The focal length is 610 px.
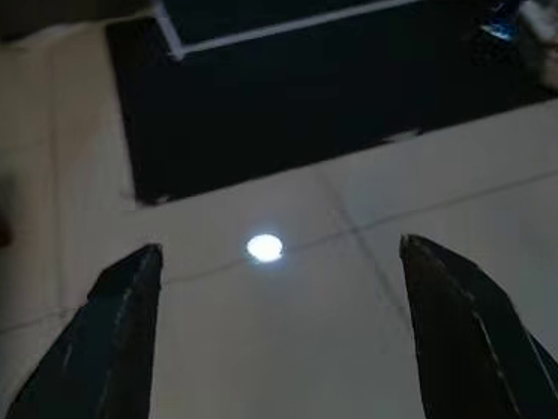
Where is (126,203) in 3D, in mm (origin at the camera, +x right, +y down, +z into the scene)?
(-314, -13, 1251)

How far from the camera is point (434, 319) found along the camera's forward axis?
9.7 cm

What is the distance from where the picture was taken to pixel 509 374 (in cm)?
7.6

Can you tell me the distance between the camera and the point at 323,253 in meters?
1.11

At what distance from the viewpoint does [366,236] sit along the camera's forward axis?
113.2 centimetres

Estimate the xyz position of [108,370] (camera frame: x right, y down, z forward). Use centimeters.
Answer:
(-2.1, 1.9, 7.4)

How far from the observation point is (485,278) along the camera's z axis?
0.10 meters

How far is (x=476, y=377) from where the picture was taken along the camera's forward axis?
8.3 centimetres

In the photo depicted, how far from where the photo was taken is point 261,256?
44.08 inches

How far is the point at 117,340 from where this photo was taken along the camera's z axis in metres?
0.08

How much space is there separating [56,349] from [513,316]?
0.06 metres

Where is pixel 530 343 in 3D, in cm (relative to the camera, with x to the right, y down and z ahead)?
(3.2, 1.7, 8.1)

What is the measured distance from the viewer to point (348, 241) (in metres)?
1.13
